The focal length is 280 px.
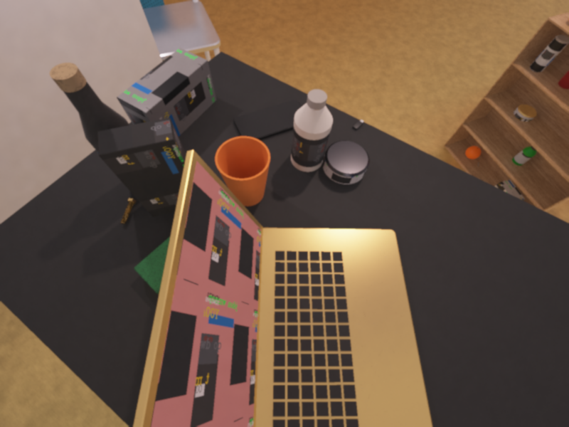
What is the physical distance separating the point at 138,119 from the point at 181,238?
1.211 feet

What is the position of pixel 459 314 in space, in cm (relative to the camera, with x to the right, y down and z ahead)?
(27.6, 15.8, 44.1)

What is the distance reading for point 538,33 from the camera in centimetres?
112.6

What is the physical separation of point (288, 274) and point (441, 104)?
1985 mm

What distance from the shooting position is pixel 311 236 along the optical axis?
47.8cm

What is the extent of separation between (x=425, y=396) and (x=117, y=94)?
1.04 m

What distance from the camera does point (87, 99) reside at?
1.138ft

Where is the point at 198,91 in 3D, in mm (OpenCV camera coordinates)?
(-174, -246, 564)

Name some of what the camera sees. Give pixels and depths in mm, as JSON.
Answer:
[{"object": "can", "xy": [346, 162], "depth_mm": 522}, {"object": "bolt", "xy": [128, 210], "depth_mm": 491}, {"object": "box", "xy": [171, 92], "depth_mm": 505}, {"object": "bottle", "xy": [311, 132], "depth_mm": 456}]

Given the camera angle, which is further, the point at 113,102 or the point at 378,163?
the point at 113,102

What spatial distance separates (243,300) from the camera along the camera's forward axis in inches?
14.58

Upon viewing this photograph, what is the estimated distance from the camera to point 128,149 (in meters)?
0.35

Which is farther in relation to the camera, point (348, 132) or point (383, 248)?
point (348, 132)

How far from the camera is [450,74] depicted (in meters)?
2.05

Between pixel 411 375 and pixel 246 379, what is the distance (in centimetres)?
22.9

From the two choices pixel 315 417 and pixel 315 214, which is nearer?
pixel 315 417

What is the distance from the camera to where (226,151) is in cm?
45.5

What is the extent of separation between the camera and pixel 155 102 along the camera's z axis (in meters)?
0.49
